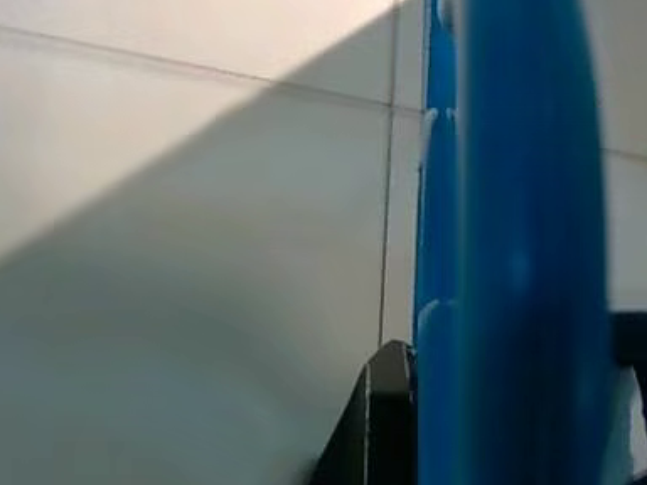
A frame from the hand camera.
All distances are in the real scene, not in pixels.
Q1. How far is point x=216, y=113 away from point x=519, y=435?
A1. ~74.5 centimeters

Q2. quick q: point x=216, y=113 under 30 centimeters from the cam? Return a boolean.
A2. false

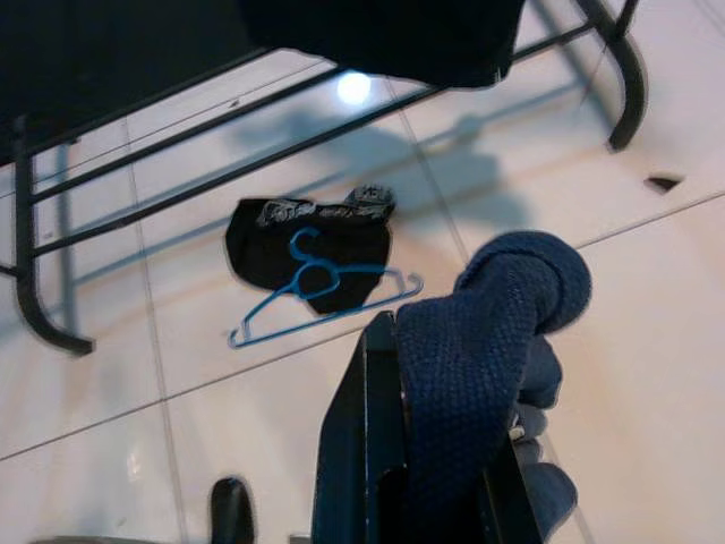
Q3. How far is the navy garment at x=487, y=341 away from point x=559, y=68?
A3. ~88.7 centimeters

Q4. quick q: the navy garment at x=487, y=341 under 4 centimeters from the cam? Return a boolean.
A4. false

